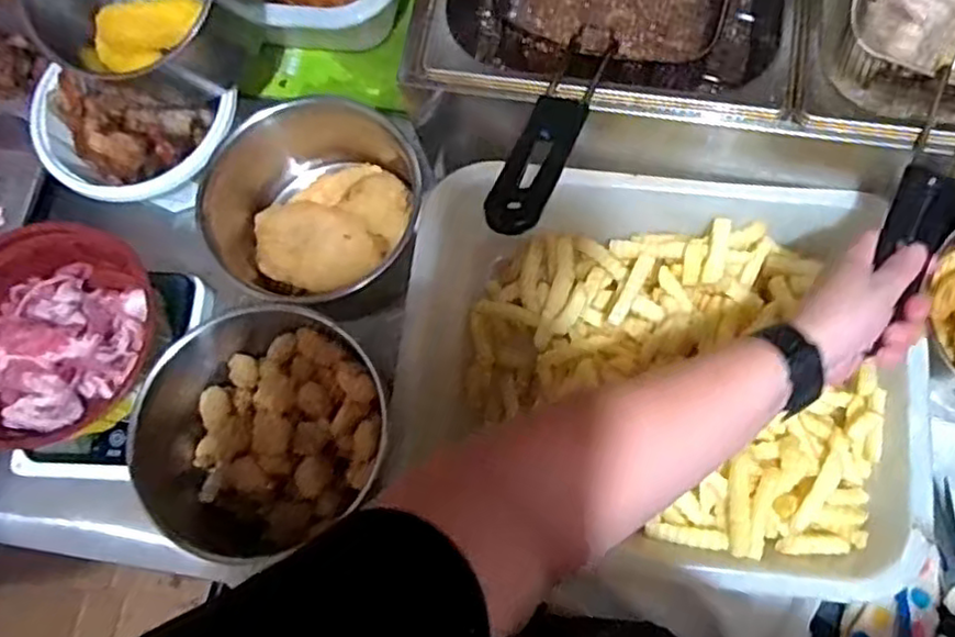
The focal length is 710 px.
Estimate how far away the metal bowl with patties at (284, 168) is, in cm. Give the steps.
Edges: (195, 208), (420, 207)
Physical size: about 19.1 cm
Size in the image = sqrt((420 - 195)^2 + (208 - 207)^2) = 225 px
Depth = focal length * physical size / size in the image = 710 * 19.1 / 225 = 60.3 cm
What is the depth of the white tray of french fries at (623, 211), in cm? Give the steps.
Edges: (392, 378), (924, 378)
Physical size: about 42.1 cm
Size in the image = 924 - 392 = 532 px
Depth = focal length * physical size / size in the image = 710 * 42.1 / 532 = 56.2 cm
